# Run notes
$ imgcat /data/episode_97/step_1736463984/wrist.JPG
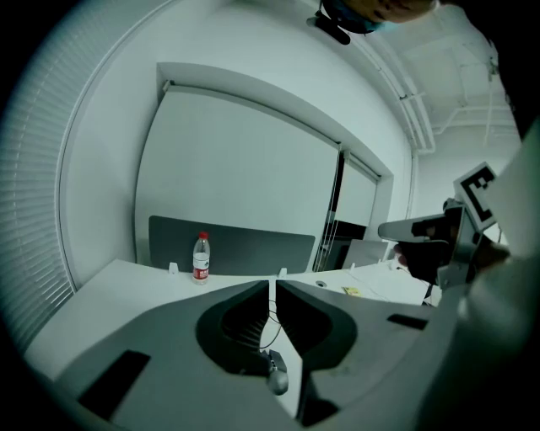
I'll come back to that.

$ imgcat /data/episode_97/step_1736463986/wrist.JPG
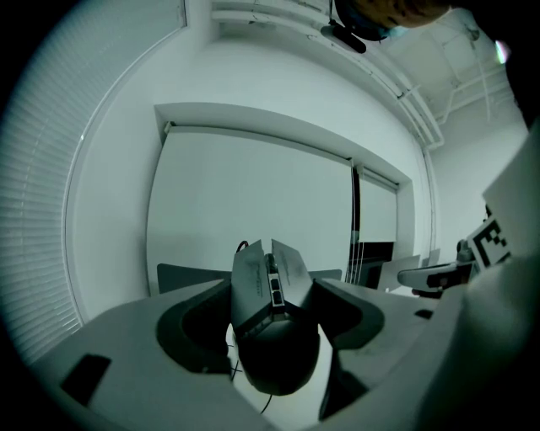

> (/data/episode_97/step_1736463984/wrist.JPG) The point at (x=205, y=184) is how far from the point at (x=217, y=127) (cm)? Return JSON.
{"answer_cm": 31.8}
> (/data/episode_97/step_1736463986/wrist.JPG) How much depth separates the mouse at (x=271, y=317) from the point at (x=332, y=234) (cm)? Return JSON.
{"answer_cm": 67.6}
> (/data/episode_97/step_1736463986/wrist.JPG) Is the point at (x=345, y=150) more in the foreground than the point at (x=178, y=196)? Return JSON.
{"answer": false}
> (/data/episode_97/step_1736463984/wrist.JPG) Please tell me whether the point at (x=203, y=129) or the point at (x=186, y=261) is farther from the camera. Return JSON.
{"answer": "point at (x=203, y=129)"}
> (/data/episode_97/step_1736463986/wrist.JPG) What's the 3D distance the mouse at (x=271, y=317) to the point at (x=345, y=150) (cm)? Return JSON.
{"answer_cm": 101.9}
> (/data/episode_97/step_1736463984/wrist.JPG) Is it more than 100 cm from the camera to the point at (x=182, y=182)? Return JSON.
{"answer": false}
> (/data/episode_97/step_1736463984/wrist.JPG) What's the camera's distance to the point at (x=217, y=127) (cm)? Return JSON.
{"answer_cm": 57.2}
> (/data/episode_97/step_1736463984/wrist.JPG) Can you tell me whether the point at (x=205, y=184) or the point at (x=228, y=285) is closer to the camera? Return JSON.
{"answer": "point at (x=228, y=285)"}
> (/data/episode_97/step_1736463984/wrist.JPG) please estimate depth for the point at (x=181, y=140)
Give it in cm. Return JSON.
{"answer_cm": 52.0}
